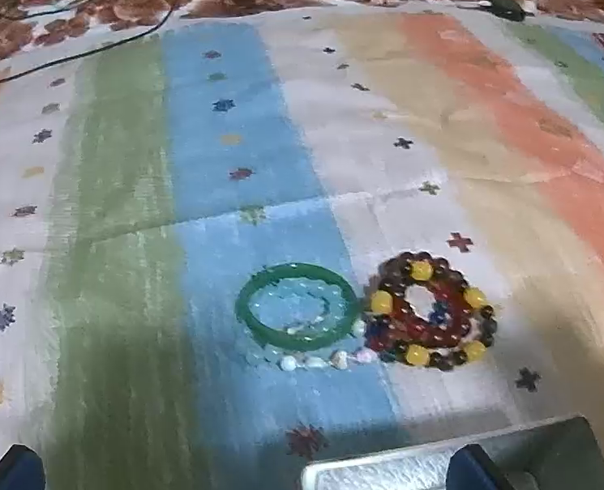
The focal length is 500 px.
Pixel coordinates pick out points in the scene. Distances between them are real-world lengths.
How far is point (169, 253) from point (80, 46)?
0.435 meters

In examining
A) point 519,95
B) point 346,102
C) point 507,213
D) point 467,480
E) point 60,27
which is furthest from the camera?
point 60,27

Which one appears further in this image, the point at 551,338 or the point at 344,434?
the point at 551,338

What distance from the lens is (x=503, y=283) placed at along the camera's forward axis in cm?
32.6

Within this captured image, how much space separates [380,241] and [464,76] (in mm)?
304

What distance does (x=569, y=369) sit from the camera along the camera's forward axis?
280 mm

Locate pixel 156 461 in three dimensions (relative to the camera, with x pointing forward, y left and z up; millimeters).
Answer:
(234, 75, -112)

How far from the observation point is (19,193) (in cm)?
38.7

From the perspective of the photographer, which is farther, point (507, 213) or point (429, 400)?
point (507, 213)

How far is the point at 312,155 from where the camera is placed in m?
0.417

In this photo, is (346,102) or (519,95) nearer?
(346,102)

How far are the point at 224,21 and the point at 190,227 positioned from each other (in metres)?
0.406

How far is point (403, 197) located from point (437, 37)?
353 mm

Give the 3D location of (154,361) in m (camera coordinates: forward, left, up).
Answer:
(0.278, 0.087, -0.068)

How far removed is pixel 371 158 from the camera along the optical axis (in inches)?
16.29

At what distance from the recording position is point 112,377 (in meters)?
0.268

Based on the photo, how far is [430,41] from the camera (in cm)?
60.0

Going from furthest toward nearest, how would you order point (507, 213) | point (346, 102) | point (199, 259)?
point (346, 102)
point (507, 213)
point (199, 259)

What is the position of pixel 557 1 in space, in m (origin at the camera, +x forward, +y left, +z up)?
(0.768, -0.485, 0.469)

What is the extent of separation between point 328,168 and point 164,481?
0.272 meters

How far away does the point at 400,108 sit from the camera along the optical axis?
0.475 m

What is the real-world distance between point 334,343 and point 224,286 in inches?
3.23

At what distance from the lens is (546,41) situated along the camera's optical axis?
0.654 m
